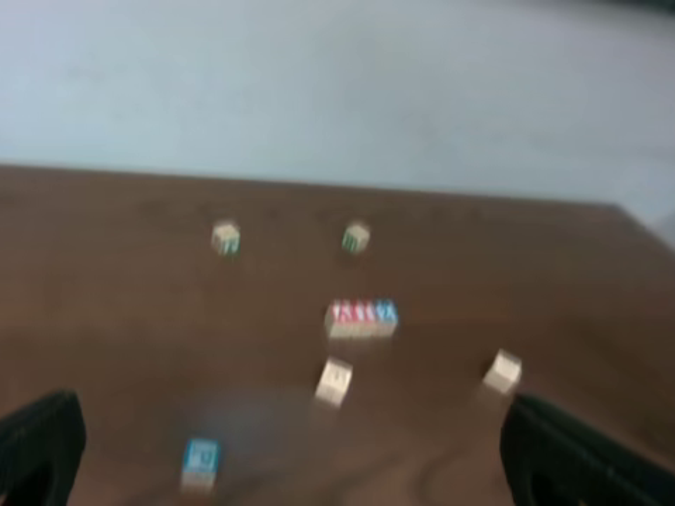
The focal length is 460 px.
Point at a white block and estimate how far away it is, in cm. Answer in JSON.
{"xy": [336, 371], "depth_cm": 51.6}
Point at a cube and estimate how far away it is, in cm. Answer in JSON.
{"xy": [356, 239], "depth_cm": 72.3}
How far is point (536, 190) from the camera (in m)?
1.026
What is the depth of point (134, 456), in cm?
43.2
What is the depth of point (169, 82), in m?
0.739
